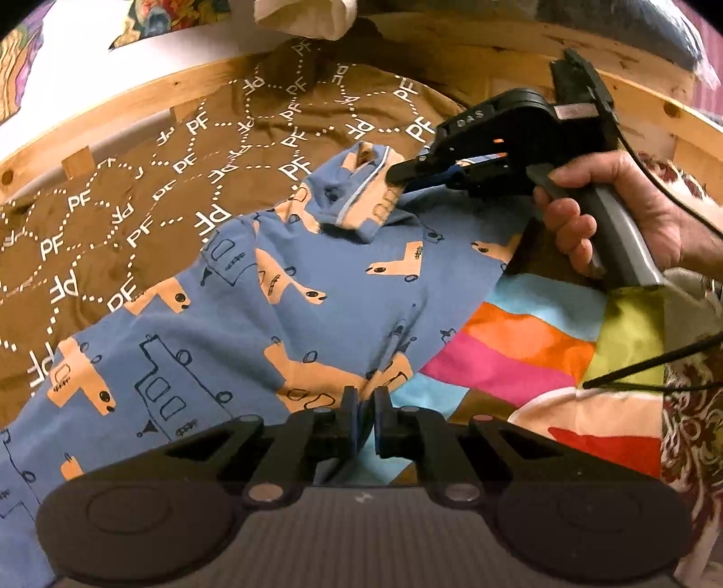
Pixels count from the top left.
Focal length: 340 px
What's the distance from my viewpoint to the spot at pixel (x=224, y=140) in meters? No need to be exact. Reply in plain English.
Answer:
About 0.36 m.
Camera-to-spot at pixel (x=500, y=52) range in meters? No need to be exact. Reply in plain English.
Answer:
It's about 0.39 m away.
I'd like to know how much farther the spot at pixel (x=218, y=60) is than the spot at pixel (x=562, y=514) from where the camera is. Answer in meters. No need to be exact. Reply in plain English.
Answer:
Estimated 0.35 m.
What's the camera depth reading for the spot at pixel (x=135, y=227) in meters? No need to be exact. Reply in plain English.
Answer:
The camera is 0.26 m from the spot at pixel (x=135, y=227).
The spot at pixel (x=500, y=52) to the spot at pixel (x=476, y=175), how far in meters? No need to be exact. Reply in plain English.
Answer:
I get 0.35 m.
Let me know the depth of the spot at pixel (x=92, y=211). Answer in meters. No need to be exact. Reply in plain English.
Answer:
0.28 m or so.
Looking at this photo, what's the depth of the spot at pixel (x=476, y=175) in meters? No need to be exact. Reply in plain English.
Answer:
Close to 0.26 m.
